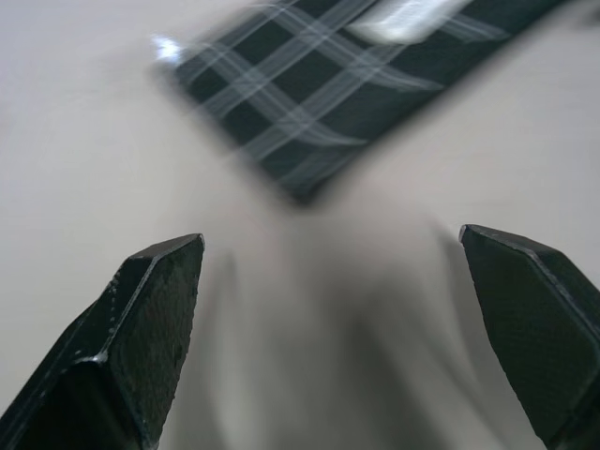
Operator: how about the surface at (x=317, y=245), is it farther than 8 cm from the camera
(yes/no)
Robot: Yes
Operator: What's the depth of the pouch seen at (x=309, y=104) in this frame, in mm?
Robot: Roughly 160 mm
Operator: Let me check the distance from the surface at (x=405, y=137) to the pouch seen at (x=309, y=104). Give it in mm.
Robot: Roughly 46 mm
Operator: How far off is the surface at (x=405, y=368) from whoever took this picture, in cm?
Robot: Roughly 10.0 cm
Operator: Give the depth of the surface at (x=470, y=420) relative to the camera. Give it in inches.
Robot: Roughly 3.6 in
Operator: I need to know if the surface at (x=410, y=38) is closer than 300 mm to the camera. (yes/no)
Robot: Yes
